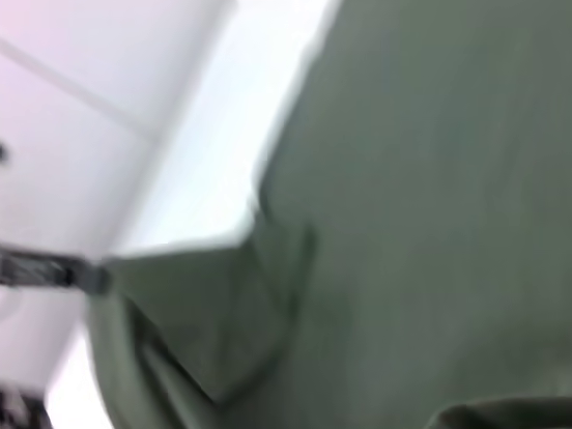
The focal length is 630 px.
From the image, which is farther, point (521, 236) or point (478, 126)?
point (478, 126)

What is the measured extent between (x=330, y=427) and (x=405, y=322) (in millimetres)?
85

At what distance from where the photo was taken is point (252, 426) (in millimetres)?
445

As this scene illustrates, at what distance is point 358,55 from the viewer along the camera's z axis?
541 millimetres

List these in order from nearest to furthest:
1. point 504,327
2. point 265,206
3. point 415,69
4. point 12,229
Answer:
point 504,327 → point 415,69 → point 265,206 → point 12,229

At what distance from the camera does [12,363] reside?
89.7 centimetres

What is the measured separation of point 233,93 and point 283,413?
390 mm

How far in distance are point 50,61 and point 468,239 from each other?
699mm

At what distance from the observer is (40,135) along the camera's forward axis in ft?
2.91

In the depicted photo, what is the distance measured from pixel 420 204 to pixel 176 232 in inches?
13.43

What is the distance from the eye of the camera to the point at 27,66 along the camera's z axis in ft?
2.82

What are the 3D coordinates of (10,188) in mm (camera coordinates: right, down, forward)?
(-388, -37, 885)

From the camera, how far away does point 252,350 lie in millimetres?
467

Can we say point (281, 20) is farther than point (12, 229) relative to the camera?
No

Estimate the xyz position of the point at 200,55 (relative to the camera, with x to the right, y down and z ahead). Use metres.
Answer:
(-0.113, -0.211, 0.831)

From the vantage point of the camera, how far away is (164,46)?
95.2 cm

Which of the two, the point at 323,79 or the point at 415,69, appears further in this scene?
the point at 323,79

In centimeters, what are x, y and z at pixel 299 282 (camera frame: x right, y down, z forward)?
(1.1, 5.2, 48.3)

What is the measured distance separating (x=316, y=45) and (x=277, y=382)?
32.3cm

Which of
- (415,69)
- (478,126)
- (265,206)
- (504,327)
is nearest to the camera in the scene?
(504,327)

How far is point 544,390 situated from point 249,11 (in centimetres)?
58.5

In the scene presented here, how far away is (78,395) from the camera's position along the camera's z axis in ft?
2.33

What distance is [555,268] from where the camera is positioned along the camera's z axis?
0.33 m
